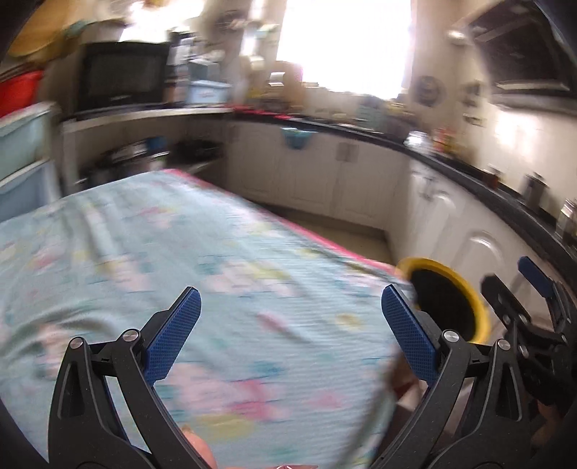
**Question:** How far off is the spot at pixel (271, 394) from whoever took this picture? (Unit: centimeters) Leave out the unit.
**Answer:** 16.7

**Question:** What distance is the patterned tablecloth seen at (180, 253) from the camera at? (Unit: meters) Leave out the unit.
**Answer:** 0.321

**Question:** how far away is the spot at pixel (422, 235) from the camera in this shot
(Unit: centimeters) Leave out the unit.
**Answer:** 94.5

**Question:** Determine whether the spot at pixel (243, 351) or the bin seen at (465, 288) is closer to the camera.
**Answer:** spot at pixel (243, 351)

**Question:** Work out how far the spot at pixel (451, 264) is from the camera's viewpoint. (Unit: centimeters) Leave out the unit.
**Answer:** 63.8

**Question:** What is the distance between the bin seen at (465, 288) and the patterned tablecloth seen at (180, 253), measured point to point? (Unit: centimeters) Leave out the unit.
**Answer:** 64.1

